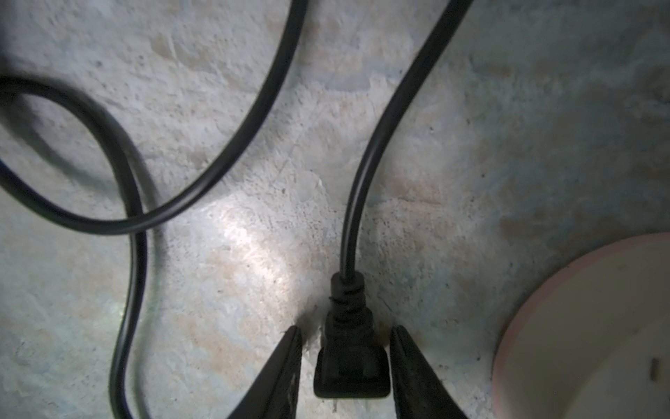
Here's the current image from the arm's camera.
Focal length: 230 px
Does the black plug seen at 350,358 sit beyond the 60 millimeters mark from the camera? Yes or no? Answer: yes
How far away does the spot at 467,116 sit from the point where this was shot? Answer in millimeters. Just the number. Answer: 77
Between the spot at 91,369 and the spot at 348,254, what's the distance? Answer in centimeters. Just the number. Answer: 12.6
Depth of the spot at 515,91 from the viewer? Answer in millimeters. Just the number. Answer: 75
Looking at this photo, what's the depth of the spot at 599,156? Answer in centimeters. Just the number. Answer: 7.8
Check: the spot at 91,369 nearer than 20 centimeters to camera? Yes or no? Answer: yes
